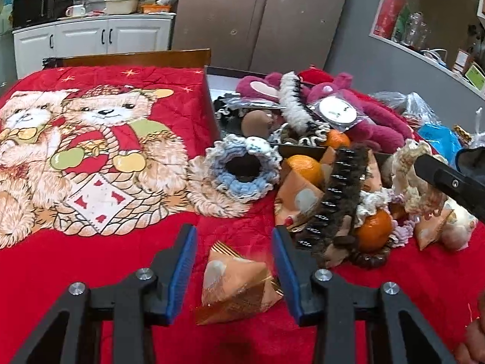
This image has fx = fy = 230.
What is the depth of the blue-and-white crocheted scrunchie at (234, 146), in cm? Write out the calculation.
Real size ≈ 5.4 cm
Edges: (238, 201), (245, 137)
Size in pixels = √((245 − 238)² + (201 − 137)²) = 64 px
Depth = focal length × real size ÷ size in pixels = 230 × 5.4 ÷ 64 = 19.4 cm
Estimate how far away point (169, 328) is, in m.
0.107
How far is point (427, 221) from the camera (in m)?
0.189
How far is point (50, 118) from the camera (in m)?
0.230
